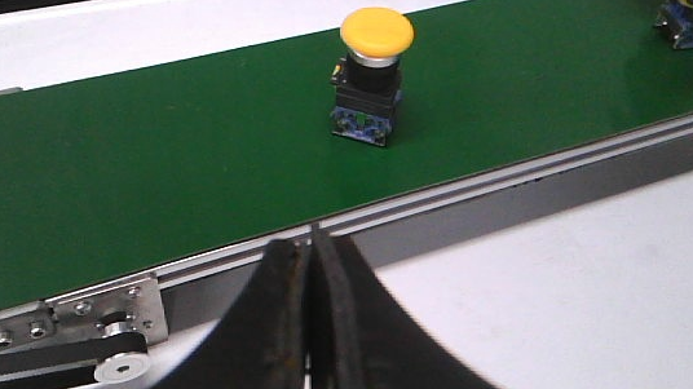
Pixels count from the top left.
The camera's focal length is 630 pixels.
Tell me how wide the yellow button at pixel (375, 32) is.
35 millimetres

